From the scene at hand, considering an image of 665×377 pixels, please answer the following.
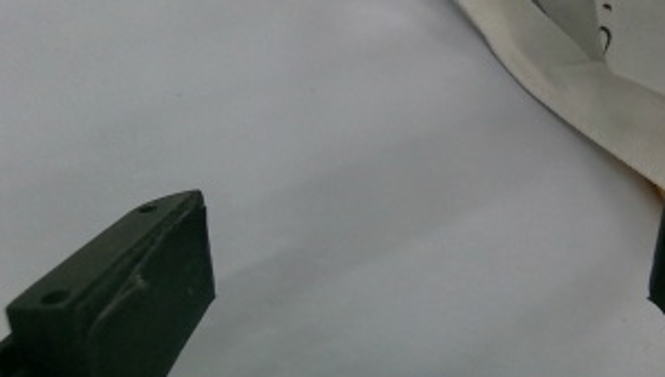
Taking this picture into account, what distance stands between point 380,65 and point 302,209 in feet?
0.190

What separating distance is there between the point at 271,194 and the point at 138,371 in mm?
77

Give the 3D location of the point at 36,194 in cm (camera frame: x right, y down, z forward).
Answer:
(-7.9, 0.1, 13.7)

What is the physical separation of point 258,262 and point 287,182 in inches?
0.99

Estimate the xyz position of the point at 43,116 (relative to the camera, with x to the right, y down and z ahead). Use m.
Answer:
(-0.081, -0.020, 0.144)

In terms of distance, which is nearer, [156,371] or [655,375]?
[156,371]

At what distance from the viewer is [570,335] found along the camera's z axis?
0.145m

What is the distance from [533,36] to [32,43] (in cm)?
16.3

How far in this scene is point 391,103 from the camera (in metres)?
0.161

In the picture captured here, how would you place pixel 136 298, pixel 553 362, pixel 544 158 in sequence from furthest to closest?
pixel 544 158 → pixel 553 362 → pixel 136 298

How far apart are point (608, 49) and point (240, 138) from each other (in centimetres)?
10.9

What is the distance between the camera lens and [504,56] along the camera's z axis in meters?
0.169

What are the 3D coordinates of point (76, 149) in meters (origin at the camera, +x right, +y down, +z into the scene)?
(-0.071, -0.011, 0.142)

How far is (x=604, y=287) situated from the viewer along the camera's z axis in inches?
5.97

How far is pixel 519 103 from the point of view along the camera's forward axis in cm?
16.8

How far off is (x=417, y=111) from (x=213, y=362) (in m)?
0.098

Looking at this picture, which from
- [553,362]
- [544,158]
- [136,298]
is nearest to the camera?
[136,298]

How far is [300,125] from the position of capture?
0.504ft

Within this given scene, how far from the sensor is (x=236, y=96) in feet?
0.504

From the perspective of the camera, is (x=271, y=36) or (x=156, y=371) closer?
(x=156, y=371)

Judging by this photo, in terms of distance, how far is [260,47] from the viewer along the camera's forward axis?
0.160 meters

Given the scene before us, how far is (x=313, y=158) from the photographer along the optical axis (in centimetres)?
15.1

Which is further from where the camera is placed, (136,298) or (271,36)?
(271,36)
